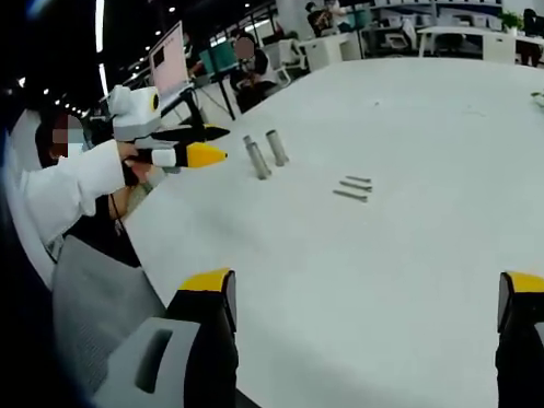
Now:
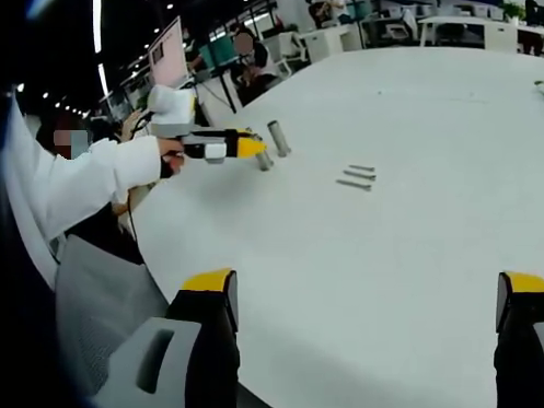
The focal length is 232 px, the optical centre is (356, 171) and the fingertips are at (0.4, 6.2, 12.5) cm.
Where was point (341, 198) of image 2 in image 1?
[338, 208]
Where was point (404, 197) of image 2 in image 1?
[401, 208]
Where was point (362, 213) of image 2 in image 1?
[360, 223]
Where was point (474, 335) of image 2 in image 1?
[472, 340]
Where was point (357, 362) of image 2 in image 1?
[354, 367]
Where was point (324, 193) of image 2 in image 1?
[321, 202]
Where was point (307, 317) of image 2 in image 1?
[303, 322]
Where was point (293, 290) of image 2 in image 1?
[290, 295]
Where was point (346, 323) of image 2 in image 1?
[343, 329]
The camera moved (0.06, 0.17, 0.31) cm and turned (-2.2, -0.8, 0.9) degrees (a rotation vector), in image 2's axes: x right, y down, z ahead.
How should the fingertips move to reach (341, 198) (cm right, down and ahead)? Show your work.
Match in image 1: (338, 208)
Lens distortion: small
Without the rotation = (338, 208) rotated by (2.2, 0.8, -0.9) degrees = (342, 199)
Shift in x = 342 − 341 = 1 px, too small to triangulate
Depth by eye ≈ 29.5 cm
Right of the camera ≈ -1.8 cm
Down from the camera ≈ 3.3 cm
Offset = (right, down, depth) − fingertips = (-1.8, 3.3, 29.5) − (0.4, 6.2, 12.5) = (-2.2, -2.9, 17.0) cm
Between the fingers? no
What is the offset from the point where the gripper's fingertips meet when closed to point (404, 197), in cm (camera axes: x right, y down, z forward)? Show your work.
Match in image 1: (401, 208)
Lens distortion: small
Without the rotation = (401, 208) rotated by (2.2, 0.8, -0.9) degrees = (405, 198)
Shift in x = 405 − 404 = 1 px, too small to triangulate
Depth by eye ≈ 27.4 cm
Right of the camera = (x − centre x) × depth ÷ focal length = (404 − 356) × 27.4 ÷ 232 = 5.7 cm
Down from the camera = (y − centre y) × depth ÷ focal length = (197 − 171) × 27.4 ÷ 232 = 3.1 cm
Offset = (right, down, depth) − fingertips = (5.7, 3.1, 27.4) − (0.4, 6.2, 12.5) = (5.3, -3.1, 14.9) cm
Between the fingers? no
